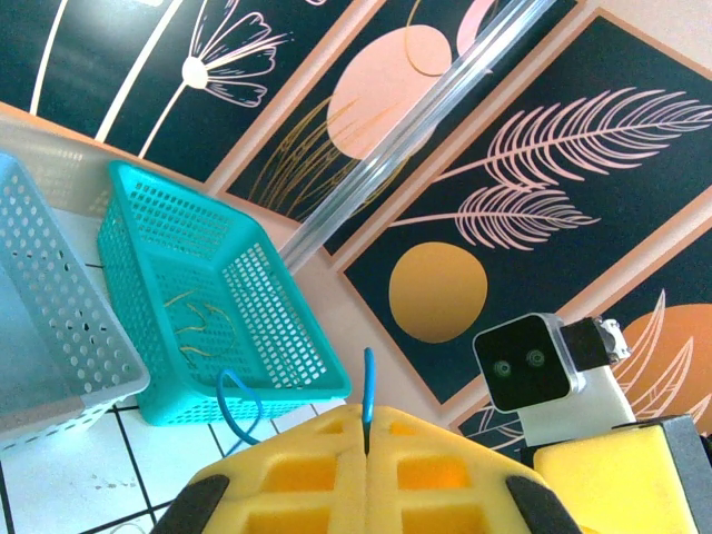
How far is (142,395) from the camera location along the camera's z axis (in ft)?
1.407

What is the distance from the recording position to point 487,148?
75.8 cm

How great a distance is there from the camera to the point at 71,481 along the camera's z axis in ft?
1.142

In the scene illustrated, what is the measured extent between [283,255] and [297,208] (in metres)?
0.117

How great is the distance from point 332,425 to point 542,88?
78.9cm

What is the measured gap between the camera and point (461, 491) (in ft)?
0.204

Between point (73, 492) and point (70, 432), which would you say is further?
point (70, 432)

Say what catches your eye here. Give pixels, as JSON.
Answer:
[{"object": "thin blue cable", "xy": [367, 389]}]

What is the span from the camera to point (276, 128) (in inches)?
26.22

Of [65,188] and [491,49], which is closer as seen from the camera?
[65,188]

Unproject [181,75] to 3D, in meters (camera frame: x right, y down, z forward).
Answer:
(-0.207, -0.234, 0.526)

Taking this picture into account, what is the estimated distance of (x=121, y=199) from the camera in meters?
0.491

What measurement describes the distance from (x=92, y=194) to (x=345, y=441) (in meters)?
0.622

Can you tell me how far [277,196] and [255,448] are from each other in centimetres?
73.7

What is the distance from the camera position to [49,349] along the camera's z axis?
40.8cm

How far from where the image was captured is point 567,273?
669 millimetres

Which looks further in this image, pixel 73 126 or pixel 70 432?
pixel 73 126

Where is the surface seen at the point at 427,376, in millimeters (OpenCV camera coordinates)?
(126, 183, 752)
